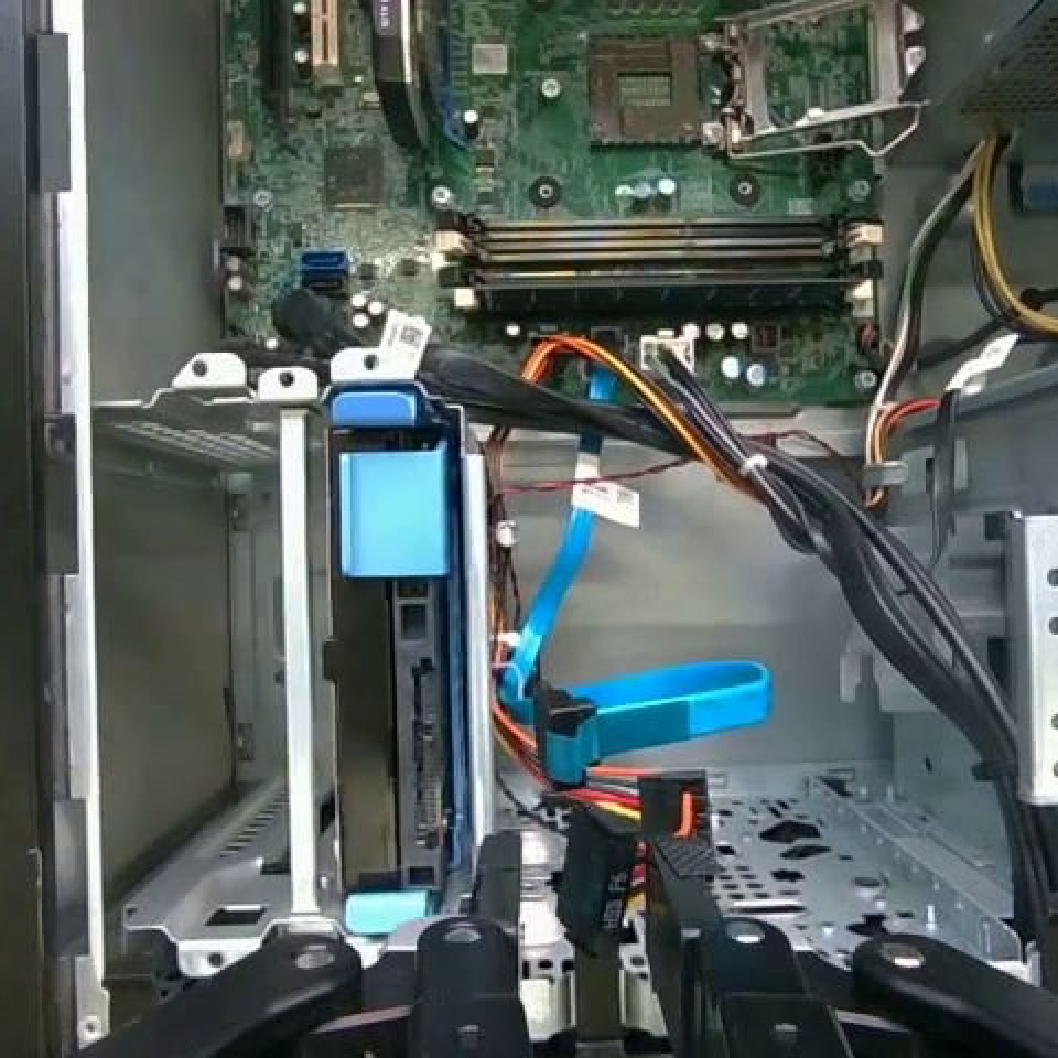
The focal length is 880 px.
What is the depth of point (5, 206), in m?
0.166
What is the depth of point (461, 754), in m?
0.194
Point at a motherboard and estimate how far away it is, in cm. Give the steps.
Location: (510, 170)
Opposite edges: (226, 197), (876, 203)
Span in the image = √((876 - 226)² + (203 - 197)²) = 650 px
Actual span ≈ 24.3 cm
Distance = focal length × actual span / span in the image = 880 × 24.3 / 650 = 32.9 cm
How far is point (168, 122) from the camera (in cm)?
26.6
